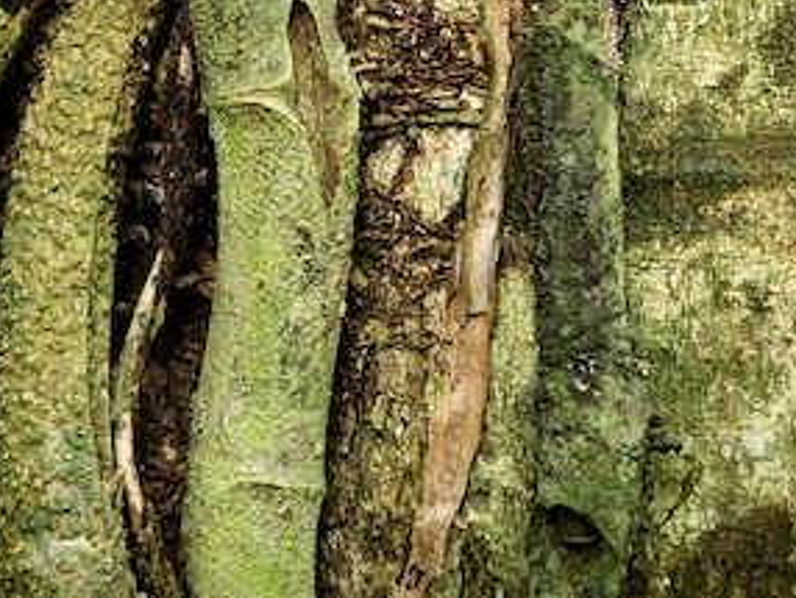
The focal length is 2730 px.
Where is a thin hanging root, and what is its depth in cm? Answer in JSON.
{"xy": [132, 388], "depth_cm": 71.6}
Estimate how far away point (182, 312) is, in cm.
72.5
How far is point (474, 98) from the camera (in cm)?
70.3
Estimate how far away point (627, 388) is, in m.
0.681
